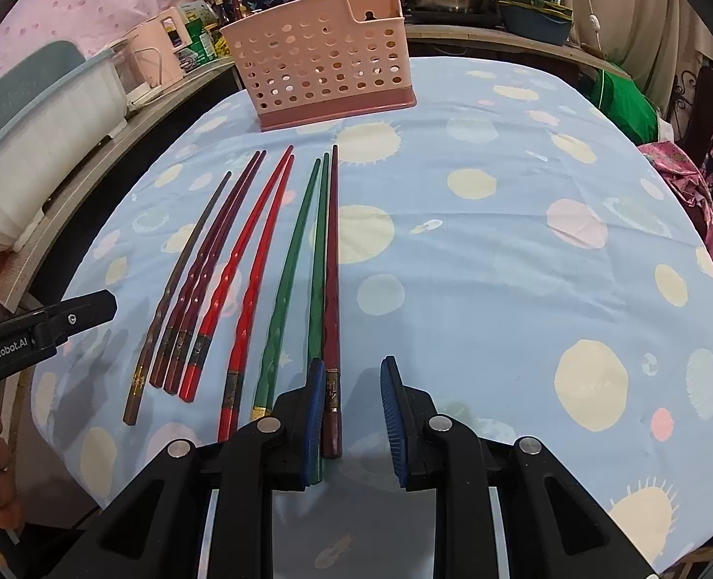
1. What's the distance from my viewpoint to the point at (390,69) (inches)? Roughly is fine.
10 in
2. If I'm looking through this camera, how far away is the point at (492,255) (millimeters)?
154 mm
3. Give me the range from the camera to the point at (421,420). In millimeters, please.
81 mm
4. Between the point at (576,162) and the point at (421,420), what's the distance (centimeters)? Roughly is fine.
25 cm
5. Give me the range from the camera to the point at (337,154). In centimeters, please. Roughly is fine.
24 cm
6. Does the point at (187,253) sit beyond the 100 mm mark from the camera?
Yep
